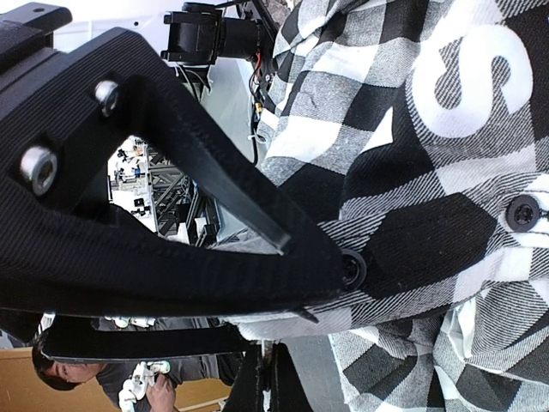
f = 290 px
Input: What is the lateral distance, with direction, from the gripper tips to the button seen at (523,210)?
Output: Right: 80 millimeters.
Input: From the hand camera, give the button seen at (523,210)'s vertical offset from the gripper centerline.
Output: Up: 57 millimeters.
